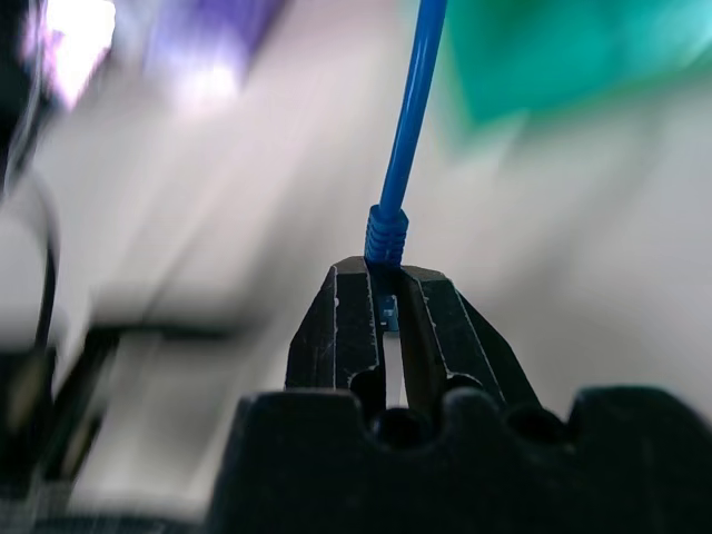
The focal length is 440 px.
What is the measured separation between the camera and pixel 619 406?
0.058m

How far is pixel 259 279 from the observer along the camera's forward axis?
0.209 meters

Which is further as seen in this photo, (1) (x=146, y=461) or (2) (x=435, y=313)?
(1) (x=146, y=461)

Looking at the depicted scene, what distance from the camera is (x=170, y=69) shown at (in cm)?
35.8

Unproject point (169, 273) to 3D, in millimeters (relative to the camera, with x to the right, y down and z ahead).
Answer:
(-105, 5, 256)

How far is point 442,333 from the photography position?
73mm

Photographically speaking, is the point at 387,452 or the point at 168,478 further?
the point at 168,478

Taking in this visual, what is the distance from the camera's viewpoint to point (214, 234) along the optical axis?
251 mm

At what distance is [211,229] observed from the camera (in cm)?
25.5

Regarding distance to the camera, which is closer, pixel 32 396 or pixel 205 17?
pixel 32 396

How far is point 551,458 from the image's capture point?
0.051 meters

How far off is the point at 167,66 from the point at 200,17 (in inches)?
2.37

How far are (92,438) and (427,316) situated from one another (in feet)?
0.463

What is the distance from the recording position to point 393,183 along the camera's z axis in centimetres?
8.8

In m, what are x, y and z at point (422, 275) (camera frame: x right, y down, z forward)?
(0.016, 0.002, 0.096)

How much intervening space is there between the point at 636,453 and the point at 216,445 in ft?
0.516

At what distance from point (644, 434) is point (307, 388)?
0.145ft
